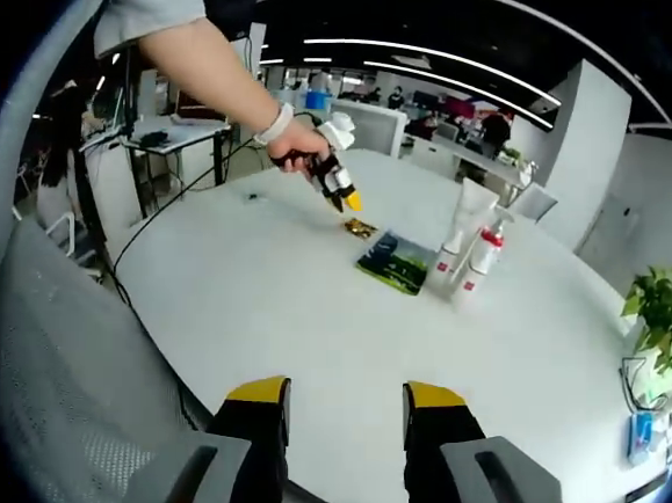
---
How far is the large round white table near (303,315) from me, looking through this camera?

30.9cm

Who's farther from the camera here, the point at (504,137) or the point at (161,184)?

the point at (504,137)

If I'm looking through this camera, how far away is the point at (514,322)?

34.9cm

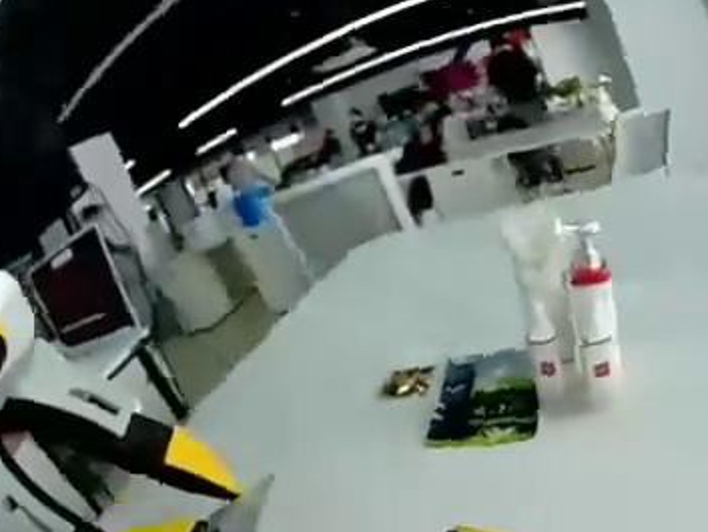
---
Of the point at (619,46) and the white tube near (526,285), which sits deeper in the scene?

the point at (619,46)

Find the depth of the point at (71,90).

311.6cm

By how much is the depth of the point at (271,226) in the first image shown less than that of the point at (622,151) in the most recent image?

93.4cm

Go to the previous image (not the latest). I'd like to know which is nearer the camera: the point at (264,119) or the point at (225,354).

the point at (225,354)

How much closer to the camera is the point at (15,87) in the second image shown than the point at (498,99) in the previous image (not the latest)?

320.4cm

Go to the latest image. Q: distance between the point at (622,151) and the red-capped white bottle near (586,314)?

147.4cm

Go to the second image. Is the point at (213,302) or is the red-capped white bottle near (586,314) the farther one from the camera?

the point at (213,302)

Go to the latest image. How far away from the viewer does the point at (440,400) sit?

44.9cm

